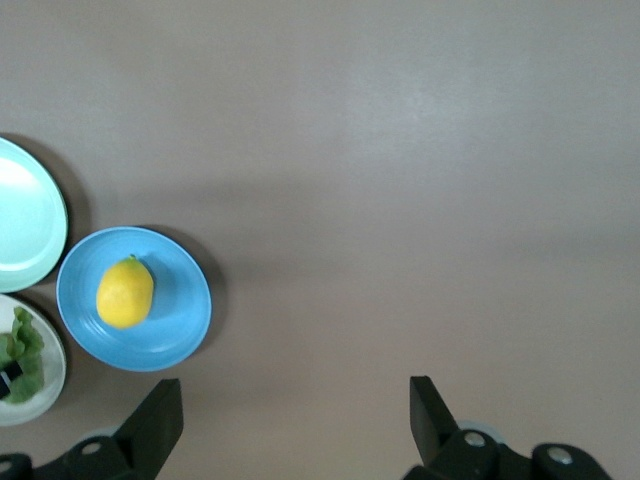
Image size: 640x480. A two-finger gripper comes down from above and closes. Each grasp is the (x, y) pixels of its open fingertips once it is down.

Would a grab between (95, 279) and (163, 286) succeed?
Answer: Yes

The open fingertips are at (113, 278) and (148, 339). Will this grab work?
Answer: No

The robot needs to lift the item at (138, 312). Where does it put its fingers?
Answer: [[115, 257], [145, 322]]

